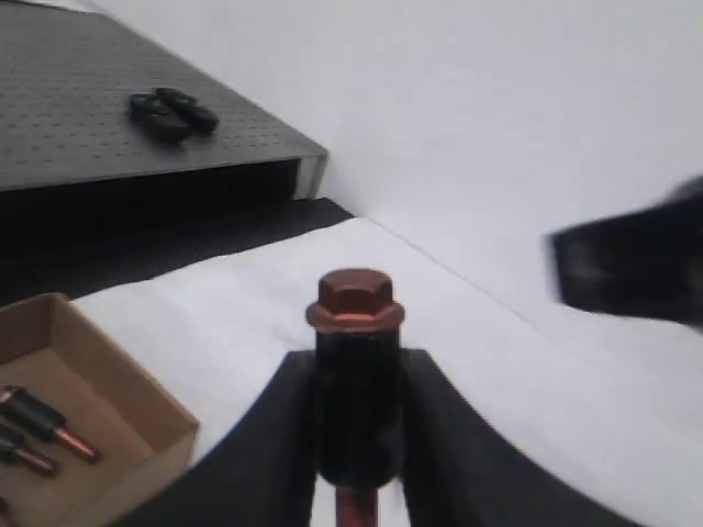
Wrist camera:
[request] Which of these two is further from the camera: the spot at pixel (397, 143), the sleeve at pixel (357, 407)?
[reply] the spot at pixel (397, 143)
[request] distance camera the spot at pixel (468, 221)
Give it in cm.
[reply] approx. 66 cm
[request] From where this photo was taken, how far away is the spot at pixel (616, 331) in cm?
[reply] approx. 58 cm
[request] how far apart the sleeve at pixel (357, 407) and the spot at pixel (73, 345)
Give it in cm.
[reply] approx. 34 cm
[request] What's the depth of the spot at pixel (439, 445) in this frame in cm?
[reply] approx. 8 cm
[request] Compute the depth of the spot at pixel (589, 410) in camera coordinates. Give it in cm.
[reply] approx. 58 cm
[request] Is distance camera to the spot at pixel (265, 270) smaller than 28 cm?
[reply] no
[request] Estimate the distance that separates the spot at pixel (439, 445) and the spot at pixel (616, 331). Give it in cm.
[reply] approx. 57 cm
